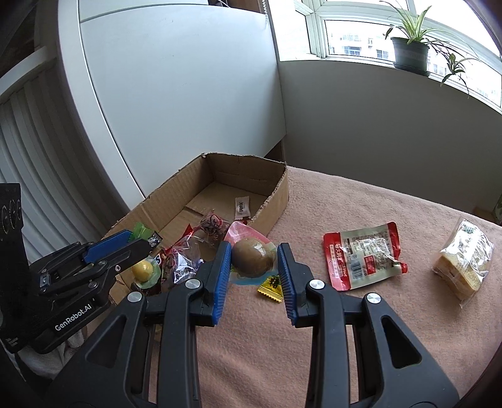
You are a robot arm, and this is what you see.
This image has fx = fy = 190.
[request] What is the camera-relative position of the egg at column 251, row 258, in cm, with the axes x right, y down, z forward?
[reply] (0.0, 3.6, 11.2)
